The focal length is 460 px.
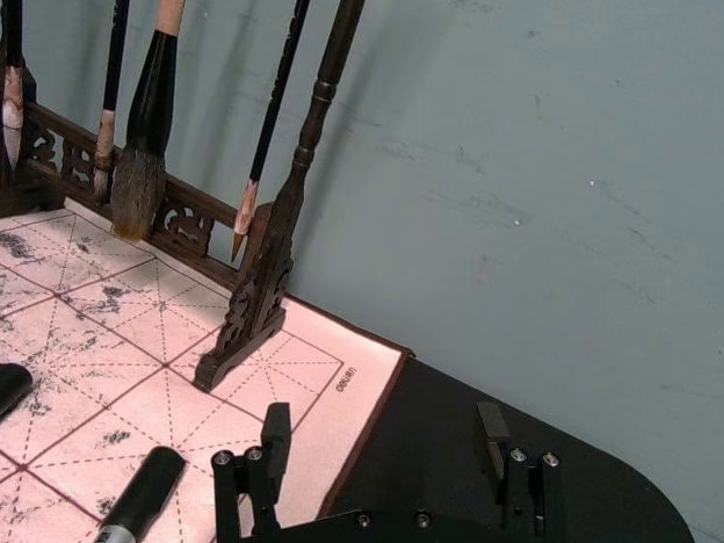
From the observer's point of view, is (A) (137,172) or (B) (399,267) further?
(B) (399,267)

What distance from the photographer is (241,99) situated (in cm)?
41.1

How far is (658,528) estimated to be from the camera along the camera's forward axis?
0.33m

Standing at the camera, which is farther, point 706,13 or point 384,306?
point 384,306

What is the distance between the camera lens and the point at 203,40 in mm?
404

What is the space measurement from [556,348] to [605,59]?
23.1 centimetres

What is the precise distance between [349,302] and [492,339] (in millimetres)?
134

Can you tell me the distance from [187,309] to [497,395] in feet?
0.93

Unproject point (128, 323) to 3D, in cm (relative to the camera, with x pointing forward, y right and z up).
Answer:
(33.4, -17.2, -3.8)

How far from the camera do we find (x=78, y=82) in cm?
45.0

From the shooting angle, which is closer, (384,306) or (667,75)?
(667,75)

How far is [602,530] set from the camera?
1.028 ft

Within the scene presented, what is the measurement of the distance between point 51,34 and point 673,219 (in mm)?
580

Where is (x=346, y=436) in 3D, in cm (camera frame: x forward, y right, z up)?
(31.3, -1.1, -11.4)

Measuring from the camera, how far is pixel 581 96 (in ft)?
1.11

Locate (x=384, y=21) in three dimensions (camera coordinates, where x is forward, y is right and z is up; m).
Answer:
(0.360, 0.018, 0.198)

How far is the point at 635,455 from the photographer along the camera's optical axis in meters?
0.40

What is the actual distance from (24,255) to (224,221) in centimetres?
17.8

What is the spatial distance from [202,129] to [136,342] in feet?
0.70

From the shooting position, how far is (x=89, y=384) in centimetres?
27.8

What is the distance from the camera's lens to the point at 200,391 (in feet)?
0.99
